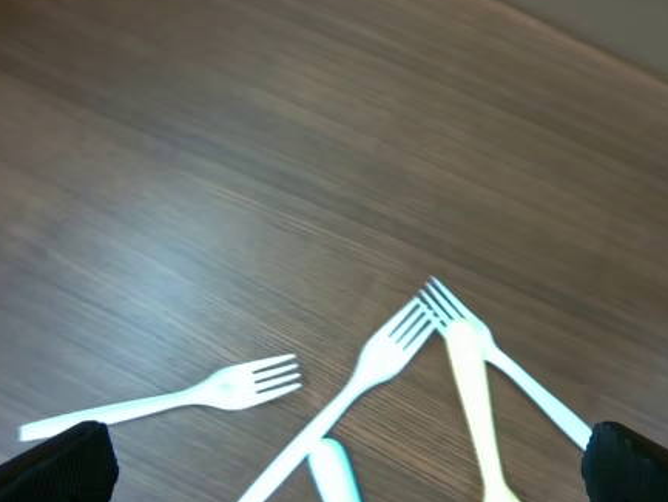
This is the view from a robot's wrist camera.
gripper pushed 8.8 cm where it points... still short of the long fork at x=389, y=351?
Yes.
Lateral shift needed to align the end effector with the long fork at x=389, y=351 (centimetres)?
To line the gripper up with the long fork at x=389, y=351, it needs to move 2.4 cm to the right.
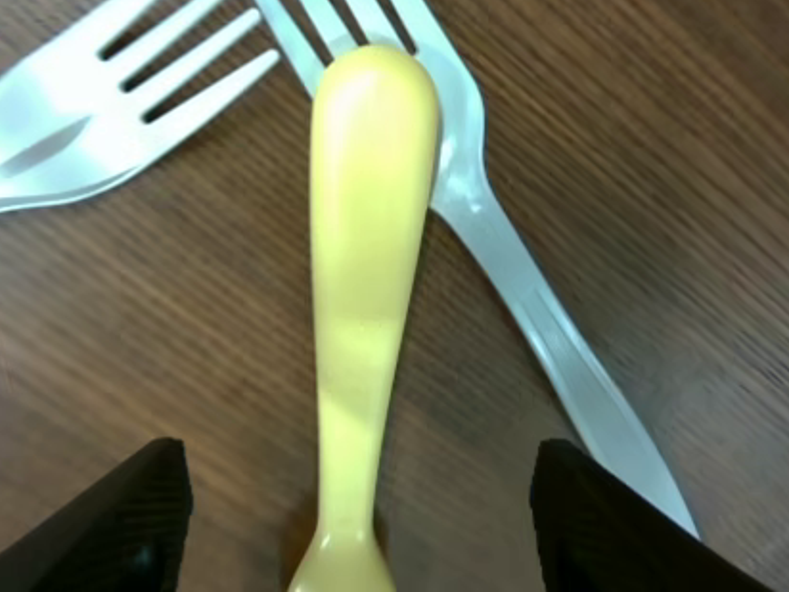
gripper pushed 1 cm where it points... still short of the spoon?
Yes.
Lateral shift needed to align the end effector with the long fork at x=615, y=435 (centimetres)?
To line the gripper up with the long fork at x=615, y=435, it needs to move 5.8 cm to the right.
